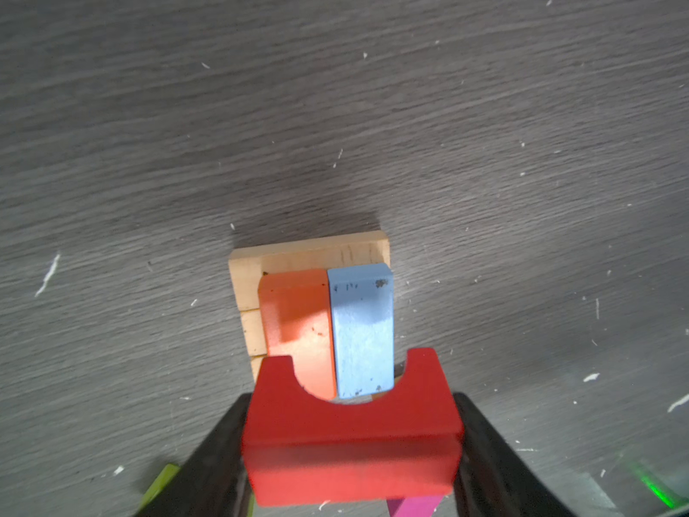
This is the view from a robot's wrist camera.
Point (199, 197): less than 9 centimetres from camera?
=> nope
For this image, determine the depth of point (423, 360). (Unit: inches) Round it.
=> It's 4 inches away.
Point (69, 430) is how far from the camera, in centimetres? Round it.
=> The depth is 16 centimetres.
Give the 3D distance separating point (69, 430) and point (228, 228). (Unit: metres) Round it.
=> Approximately 0.14 metres.
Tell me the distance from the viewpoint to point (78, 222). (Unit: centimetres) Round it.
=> Somewhere near 13 centimetres.
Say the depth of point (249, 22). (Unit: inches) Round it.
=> The depth is 4 inches.
